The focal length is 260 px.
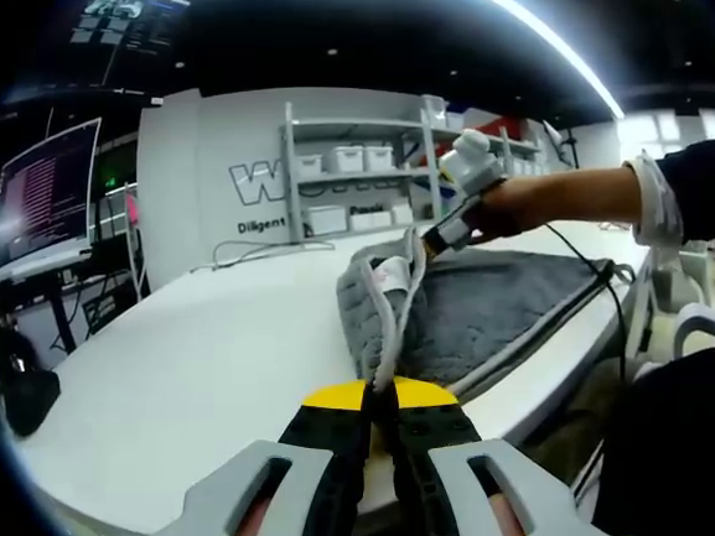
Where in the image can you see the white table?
[187, 376]

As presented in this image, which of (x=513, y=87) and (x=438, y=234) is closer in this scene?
(x=438, y=234)

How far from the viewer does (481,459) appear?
0.052 meters

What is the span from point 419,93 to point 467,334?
3.968 meters

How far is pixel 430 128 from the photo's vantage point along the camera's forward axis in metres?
2.612

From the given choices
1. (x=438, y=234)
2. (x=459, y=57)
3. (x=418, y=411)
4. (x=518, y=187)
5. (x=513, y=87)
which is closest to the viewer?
(x=418, y=411)

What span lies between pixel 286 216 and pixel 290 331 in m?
2.726

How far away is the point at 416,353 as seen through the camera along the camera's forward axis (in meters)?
0.155

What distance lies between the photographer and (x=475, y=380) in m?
0.121

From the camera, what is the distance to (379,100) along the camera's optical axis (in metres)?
3.025

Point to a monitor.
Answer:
(46, 197)

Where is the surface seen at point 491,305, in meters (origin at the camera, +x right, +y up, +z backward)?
(0.114, -0.032, -0.203)

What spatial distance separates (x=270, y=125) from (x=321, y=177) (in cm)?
108.3

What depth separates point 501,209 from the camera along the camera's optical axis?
0.273 m

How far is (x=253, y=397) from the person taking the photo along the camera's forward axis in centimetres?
13.8

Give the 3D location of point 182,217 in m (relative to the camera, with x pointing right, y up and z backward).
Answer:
(-1.757, 0.494, -2.177)

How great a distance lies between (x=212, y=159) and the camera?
2350mm

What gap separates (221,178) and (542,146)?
517.3cm

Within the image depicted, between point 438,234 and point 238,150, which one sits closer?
point 438,234

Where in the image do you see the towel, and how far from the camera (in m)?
(472, 315), 0.192 m
